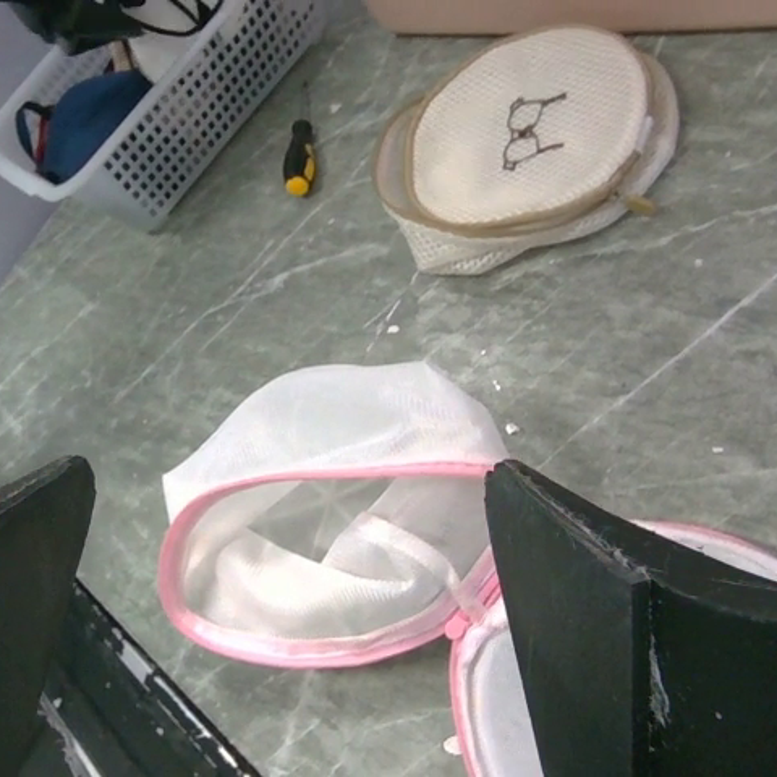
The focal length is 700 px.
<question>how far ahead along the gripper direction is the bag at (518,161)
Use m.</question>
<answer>About 0.309 meters.</answer>
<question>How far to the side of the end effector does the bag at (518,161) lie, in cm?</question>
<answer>Right: 13.2 centimeters.</answer>
